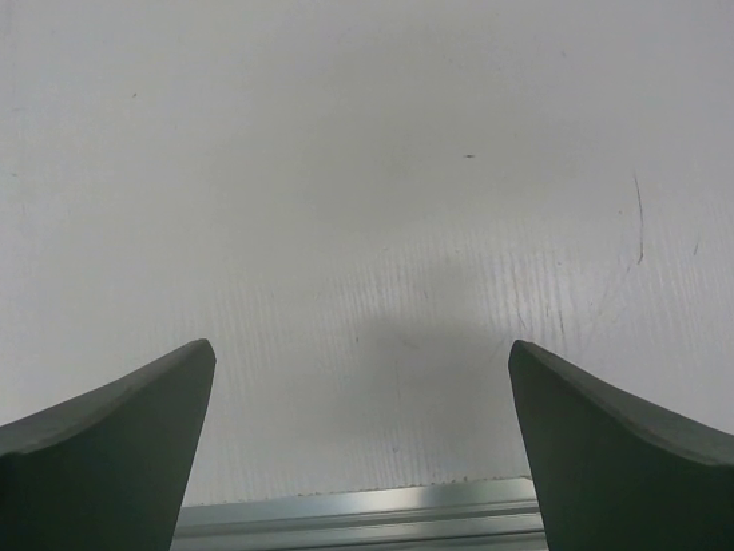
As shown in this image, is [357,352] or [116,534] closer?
[116,534]

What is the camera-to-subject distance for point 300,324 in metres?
0.31

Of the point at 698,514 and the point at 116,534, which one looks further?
the point at 116,534

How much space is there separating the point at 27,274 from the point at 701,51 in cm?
42.6

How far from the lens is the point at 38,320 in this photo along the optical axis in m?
0.34

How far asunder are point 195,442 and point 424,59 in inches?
10.18

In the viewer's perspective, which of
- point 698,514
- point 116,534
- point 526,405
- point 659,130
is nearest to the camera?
point 698,514

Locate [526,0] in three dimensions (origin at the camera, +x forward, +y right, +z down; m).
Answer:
(0.312, 0.093, -0.160)

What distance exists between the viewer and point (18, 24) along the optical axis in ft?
1.19

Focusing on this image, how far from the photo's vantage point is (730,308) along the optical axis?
276mm

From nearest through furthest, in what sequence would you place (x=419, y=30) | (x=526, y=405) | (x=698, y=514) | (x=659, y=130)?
(x=698, y=514) < (x=526, y=405) < (x=659, y=130) < (x=419, y=30)

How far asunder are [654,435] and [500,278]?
0.706ft

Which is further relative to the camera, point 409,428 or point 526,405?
point 409,428

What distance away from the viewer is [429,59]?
0.32 meters

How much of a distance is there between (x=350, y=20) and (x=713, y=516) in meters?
0.33

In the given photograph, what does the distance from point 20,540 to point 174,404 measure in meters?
0.06

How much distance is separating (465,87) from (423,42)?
0.04 m

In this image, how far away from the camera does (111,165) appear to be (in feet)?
1.12

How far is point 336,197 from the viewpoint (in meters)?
0.31

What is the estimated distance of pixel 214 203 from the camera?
0.33 meters

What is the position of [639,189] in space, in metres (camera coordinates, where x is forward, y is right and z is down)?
(0.288, 0.148, -0.047)

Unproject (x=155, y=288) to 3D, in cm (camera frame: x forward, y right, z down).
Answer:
(32.9, -13.0, 0.7)

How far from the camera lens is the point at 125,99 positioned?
0.34m
